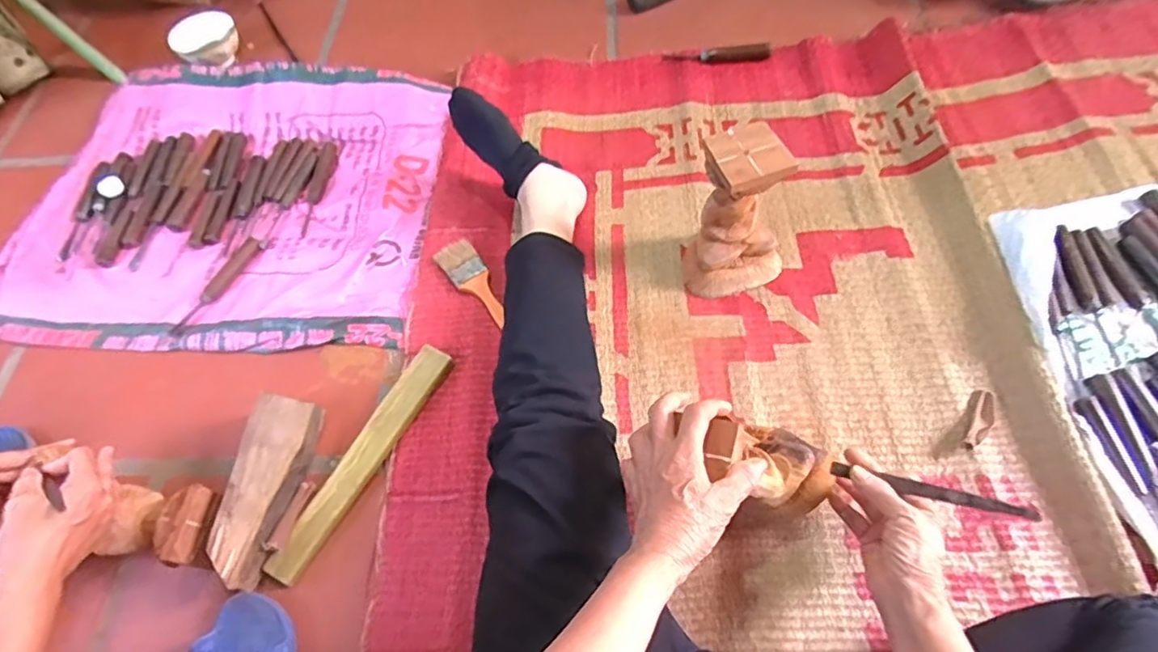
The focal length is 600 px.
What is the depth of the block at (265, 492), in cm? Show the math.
Edges: (294, 399), (229, 590)
Actual size across the view: about 21.5 cm
Size in the image = sqrt((294 - 229)^2 + (590 - 399)^2) = 202 px
Distance from the camera = focal length * actual size / size in the image = 600 * 21.5 / 202 = 63.9 cm
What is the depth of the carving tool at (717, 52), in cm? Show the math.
Edges: (662, 57), (772, 47)
Actual size across the view: about 17.6 cm
Size in the image = sqrt((772 - 662)^2 + (57 - 47)^2) = 110 px
Distance from the camera = focal length * actual size / size in the image = 600 * 17.6 / 110 = 96.0 cm
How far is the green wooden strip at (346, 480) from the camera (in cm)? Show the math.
Edges: (441, 350), (275, 581)
Actual size across the view: about 31.6 cm
Size in the image = sqrt((441 - 275)^2 + (581 - 350)^2) = 284 px
Distance from the camera = focal length * actual size / size in the image = 600 * 31.6 / 284 = 66.8 cm
